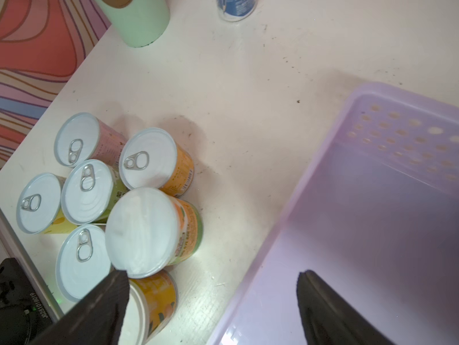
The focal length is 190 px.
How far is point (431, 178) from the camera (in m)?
0.204
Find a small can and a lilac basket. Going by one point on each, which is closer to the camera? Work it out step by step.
Small can: at (40, 216), depth ~ 24.5 cm
Lilac basket: at (392, 210), depth ~ 20.7 cm
Compare the depths: 20.7 < 24.5
Closer to the camera: lilac basket
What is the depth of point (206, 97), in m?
0.302
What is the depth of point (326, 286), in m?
0.079
